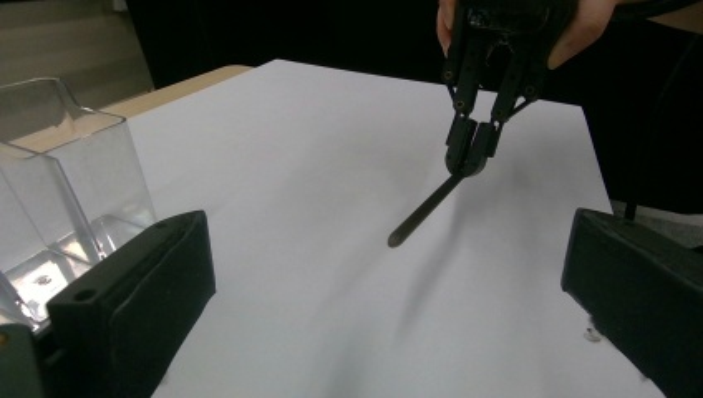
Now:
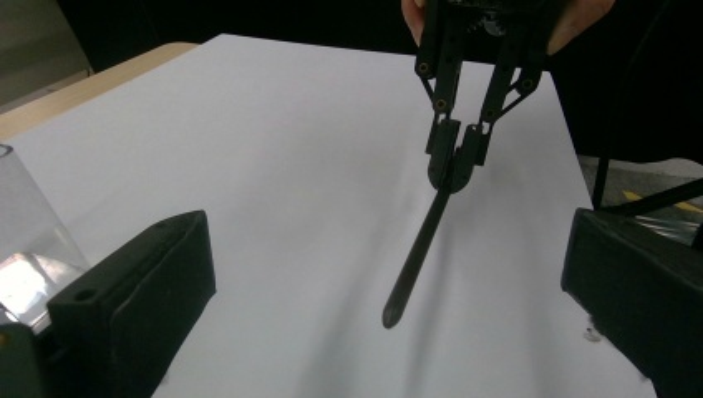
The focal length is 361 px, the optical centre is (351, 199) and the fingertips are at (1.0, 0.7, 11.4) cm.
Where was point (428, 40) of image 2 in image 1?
[453, 54]
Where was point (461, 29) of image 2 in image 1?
[481, 47]
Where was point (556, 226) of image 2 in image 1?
[562, 230]
